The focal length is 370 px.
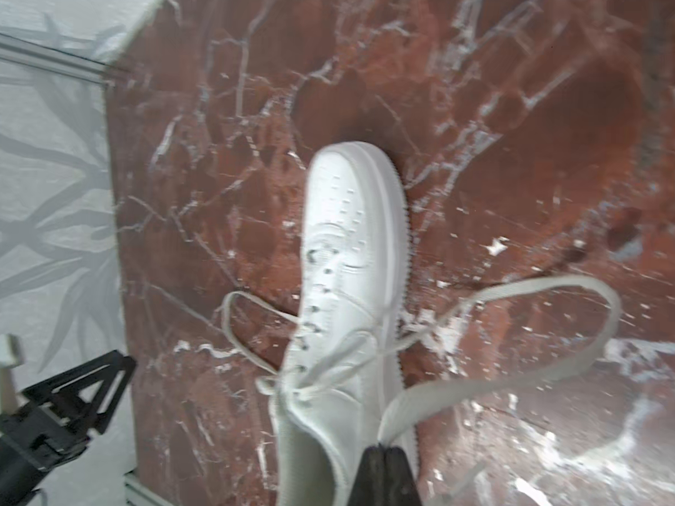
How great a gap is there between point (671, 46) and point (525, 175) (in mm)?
95

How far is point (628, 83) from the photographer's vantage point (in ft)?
0.637

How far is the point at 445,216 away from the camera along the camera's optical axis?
10.94 inches

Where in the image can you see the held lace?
(551, 284)

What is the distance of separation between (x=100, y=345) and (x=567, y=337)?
0.809 metres

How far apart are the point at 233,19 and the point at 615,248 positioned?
1.499ft

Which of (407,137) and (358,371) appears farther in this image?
(407,137)

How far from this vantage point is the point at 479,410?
26.7 centimetres

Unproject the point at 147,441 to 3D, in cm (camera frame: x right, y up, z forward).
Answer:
(-31.8, -30.1, 68.6)

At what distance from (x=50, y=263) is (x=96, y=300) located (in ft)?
0.308

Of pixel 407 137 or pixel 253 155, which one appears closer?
pixel 407 137

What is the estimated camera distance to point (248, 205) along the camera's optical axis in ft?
1.483

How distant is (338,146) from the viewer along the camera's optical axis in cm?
29.1

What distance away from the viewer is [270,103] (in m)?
0.415

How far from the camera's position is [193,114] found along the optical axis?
0.531m

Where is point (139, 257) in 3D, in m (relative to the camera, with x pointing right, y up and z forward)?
(-0.326, -0.007, 0.673)

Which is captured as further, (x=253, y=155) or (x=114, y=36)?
(x=114, y=36)

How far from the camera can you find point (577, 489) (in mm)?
223
